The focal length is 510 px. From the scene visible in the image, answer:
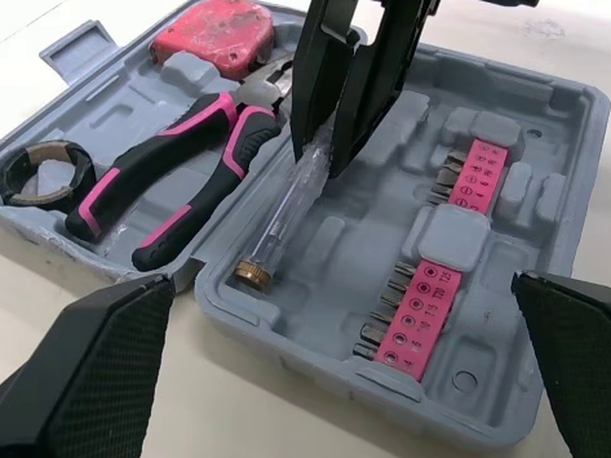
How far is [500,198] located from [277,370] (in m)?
0.115

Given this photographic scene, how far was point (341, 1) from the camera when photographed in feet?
0.617

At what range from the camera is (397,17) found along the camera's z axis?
0.182 meters

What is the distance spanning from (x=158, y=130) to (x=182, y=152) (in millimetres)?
18

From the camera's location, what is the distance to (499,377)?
16.5 centimetres

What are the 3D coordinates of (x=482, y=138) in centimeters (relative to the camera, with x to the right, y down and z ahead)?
(8.0, -4.1, 23.1)

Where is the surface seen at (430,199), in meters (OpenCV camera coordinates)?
(0.052, -0.012, 0.214)

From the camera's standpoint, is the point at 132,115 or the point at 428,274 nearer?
the point at 428,274

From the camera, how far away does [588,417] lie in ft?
0.248

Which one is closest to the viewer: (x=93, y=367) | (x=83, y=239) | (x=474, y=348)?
(x=93, y=367)

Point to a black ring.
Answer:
[43, 170]

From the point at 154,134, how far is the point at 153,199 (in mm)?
37

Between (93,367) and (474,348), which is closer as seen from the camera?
(93,367)

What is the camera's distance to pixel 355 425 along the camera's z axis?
16.4 cm

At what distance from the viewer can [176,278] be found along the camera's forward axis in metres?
0.185

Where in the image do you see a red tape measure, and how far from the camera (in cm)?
(212, 31), 28.3 cm

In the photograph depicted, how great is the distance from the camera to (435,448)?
0.158m

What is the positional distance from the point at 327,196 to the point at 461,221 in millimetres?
59

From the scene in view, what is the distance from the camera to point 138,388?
0.082 m
